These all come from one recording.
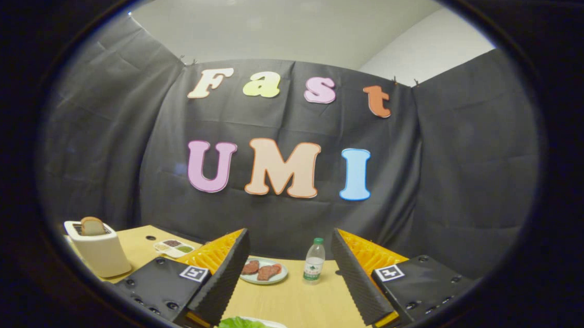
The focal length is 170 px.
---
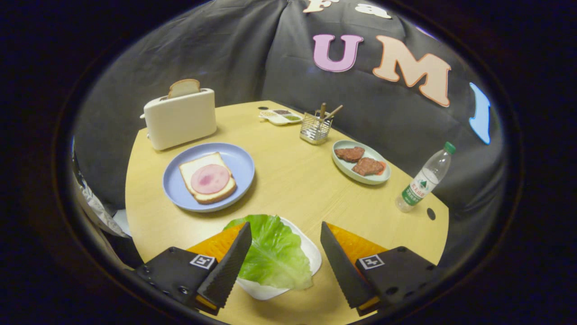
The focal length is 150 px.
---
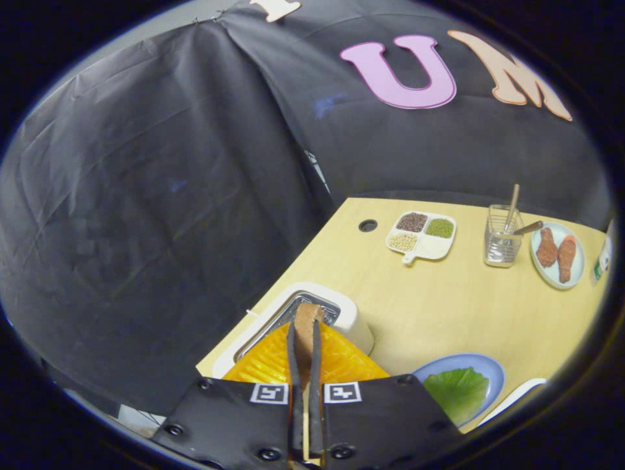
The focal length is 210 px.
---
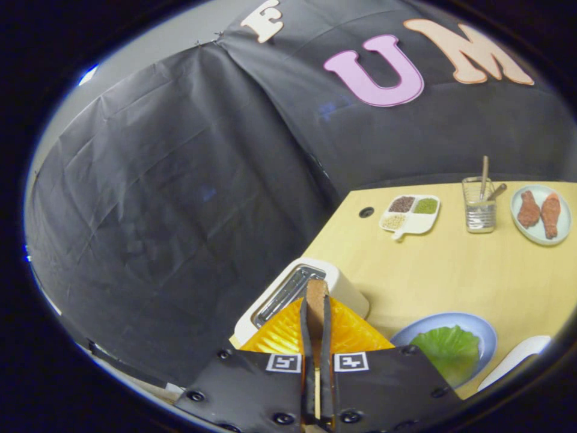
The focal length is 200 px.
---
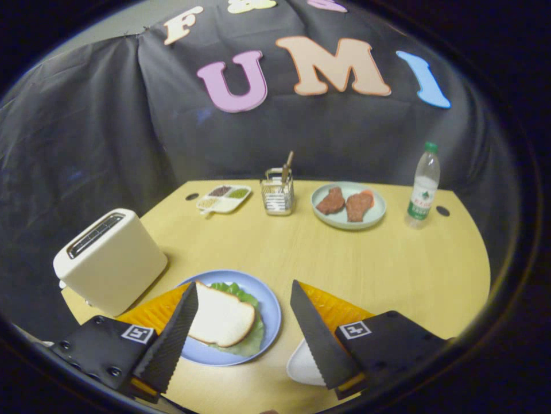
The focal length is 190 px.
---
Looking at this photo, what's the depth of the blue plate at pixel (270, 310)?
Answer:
about 0.249 metres
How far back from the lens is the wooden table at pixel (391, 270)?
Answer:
about 0.293 metres
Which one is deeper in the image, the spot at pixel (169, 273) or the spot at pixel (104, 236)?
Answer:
the spot at pixel (169, 273)
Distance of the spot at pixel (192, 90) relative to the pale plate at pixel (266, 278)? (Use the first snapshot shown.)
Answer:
about 1.302 metres
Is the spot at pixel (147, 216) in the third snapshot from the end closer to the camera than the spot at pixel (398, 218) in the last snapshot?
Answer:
no
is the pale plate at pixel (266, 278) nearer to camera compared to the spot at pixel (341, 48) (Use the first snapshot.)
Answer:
yes
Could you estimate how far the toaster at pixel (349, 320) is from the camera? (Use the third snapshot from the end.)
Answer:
about 0.218 metres
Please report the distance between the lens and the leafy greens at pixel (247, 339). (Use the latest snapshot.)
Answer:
about 0.202 metres
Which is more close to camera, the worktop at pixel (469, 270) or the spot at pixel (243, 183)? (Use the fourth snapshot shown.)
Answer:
the worktop at pixel (469, 270)
